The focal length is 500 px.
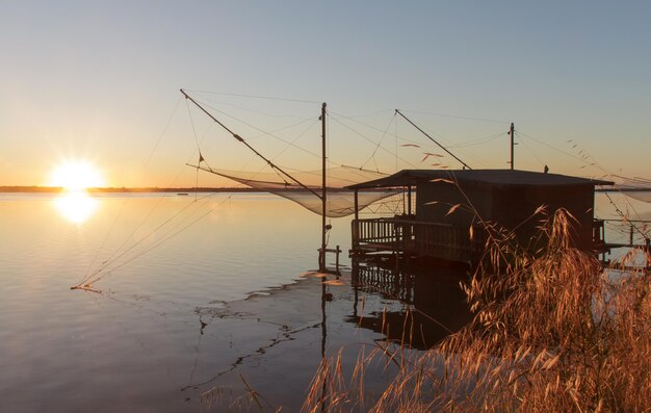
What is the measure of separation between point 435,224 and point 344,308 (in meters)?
7.36

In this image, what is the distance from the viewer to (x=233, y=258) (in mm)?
30922

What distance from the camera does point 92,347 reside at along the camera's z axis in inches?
504

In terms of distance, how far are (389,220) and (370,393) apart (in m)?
18.1

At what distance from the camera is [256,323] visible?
1521 cm

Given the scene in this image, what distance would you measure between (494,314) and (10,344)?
43.3 feet

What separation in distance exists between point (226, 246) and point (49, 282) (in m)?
16.2

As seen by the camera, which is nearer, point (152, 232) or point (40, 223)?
point (152, 232)

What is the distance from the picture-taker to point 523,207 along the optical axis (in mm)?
22062

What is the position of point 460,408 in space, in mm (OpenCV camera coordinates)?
(1286, 1927, 4758)

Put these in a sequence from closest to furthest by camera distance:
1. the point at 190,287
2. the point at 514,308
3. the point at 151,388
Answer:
the point at 514,308 < the point at 151,388 < the point at 190,287

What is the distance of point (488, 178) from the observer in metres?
22.1

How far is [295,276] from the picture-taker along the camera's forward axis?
2464cm

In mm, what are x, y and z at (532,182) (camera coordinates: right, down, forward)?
(8889, -1025, 21344)

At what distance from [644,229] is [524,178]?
1780 centimetres

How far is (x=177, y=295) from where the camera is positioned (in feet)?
64.1

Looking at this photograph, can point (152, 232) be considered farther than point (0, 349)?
Yes

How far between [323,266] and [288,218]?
50.6 metres

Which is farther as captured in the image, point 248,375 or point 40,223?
point 40,223

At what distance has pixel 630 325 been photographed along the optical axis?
5523 millimetres

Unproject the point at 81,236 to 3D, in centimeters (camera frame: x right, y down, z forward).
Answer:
(-2298, 284, 4694)

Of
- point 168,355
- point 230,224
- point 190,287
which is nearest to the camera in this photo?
point 168,355

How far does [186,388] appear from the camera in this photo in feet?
32.6
